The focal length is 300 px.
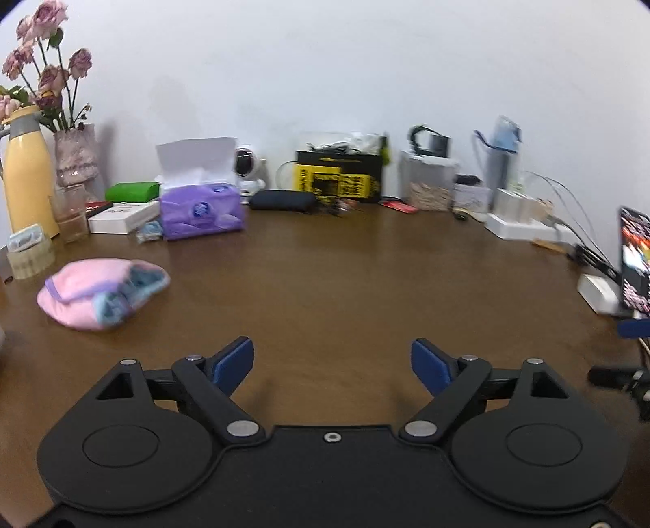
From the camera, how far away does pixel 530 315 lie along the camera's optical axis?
0.989ft

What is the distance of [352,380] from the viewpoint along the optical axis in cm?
22.3

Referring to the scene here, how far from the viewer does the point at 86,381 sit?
181 millimetres

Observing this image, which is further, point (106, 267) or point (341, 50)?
point (341, 50)

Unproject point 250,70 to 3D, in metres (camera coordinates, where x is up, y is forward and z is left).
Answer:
(0.467, 0.589, 0.195)

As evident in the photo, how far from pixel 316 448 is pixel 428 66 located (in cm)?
78.1

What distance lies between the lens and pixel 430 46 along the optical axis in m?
0.56

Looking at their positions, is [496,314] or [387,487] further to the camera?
[496,314]

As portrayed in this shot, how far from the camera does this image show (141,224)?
51.1 centimetres

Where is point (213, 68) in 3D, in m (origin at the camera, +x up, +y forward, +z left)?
(0.483, 0.579, 0.290)

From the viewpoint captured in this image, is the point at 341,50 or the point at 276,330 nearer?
the point at 276,330

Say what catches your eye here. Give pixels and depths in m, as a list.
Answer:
- yellow box (339, 181): 0.643 m
- pink cloth (102, 293): 0.235 m
- tissue box (201, 209): 0.445 m

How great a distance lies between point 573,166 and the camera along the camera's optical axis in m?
0.67

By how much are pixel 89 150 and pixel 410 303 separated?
81.3 cm

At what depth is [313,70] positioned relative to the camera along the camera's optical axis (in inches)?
23.53

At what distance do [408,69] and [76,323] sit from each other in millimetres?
785

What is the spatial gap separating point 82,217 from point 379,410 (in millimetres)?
620

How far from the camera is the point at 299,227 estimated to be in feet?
1.69
